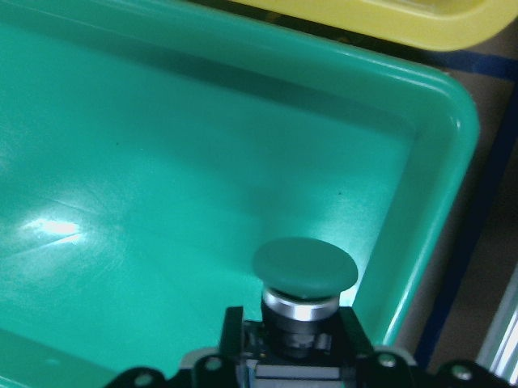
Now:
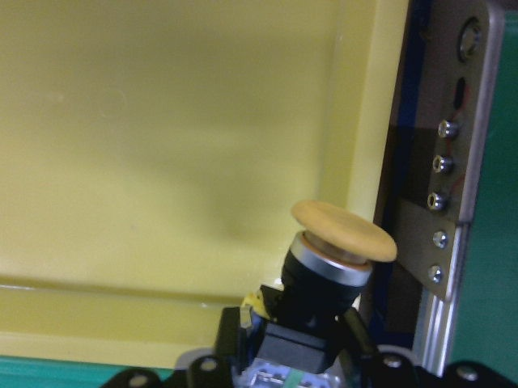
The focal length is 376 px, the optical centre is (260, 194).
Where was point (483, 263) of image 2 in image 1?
out of view
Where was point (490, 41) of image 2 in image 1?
out of view
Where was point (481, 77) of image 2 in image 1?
out of view
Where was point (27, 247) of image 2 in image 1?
out of view
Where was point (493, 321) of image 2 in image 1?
out of view
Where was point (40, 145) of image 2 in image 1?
out of view
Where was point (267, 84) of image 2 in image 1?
out of view
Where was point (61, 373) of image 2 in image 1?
[168, 12]
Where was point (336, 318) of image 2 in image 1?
moved
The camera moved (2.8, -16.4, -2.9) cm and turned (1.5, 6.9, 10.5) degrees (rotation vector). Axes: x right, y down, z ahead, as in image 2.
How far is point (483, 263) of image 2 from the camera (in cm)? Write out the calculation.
In image 1: out of view, so can't triangulate
Depth ≈ 15.1 cm
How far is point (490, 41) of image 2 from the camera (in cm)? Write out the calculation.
In image 1: out of view, so can't triangulate
Depth ≈ 13.1 cm
